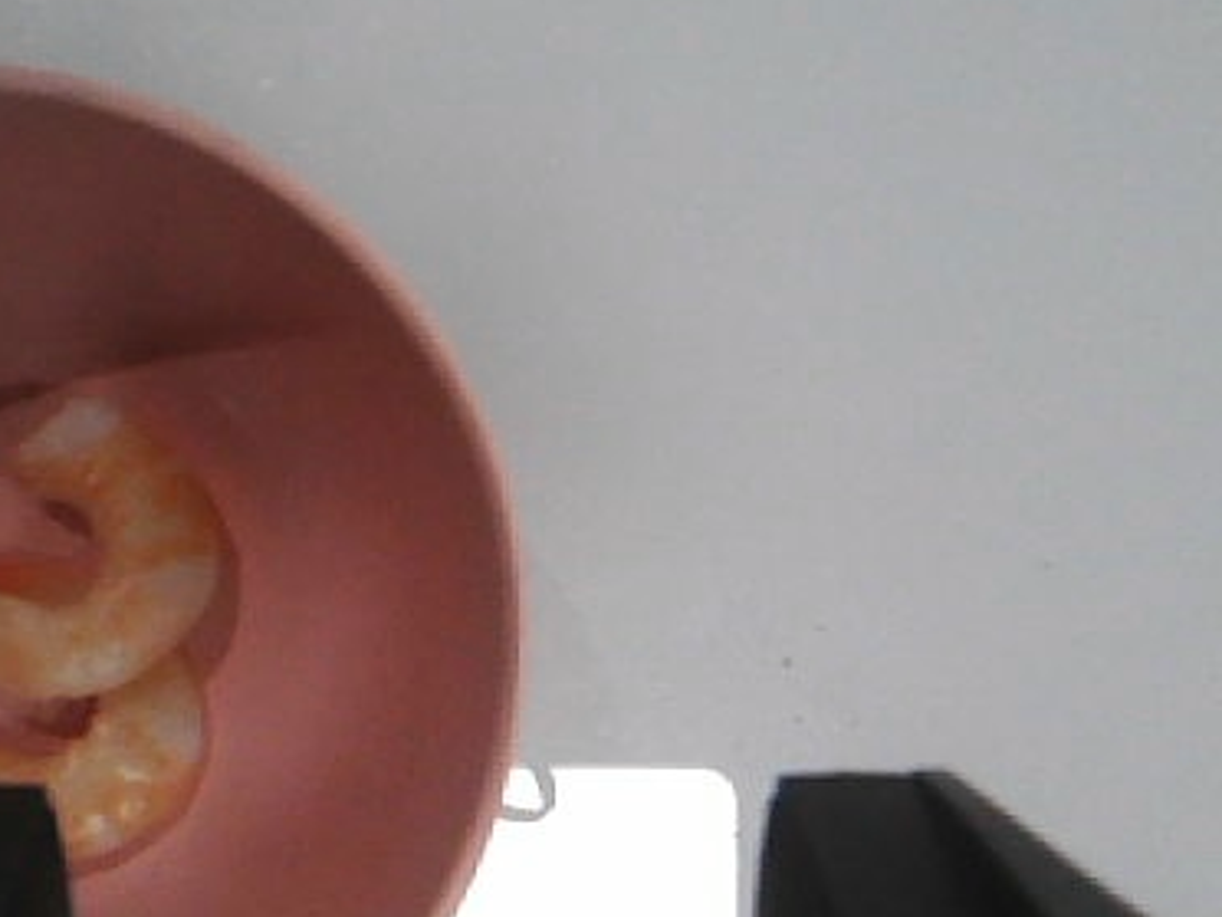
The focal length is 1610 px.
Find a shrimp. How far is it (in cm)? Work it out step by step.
Location: (119, 780)
Edges: (85, 731), (143, 845)
Apparent size = √((143 − 85)² + (845 − 731)²) = 128 px
Actual size ≈ 1.9 cm
Distance = focal length × actual size / apparent size = 1610 × 1.9 / 128 = 23.9 cm
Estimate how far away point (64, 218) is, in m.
0.214
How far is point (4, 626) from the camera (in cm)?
23.6
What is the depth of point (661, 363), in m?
0.260
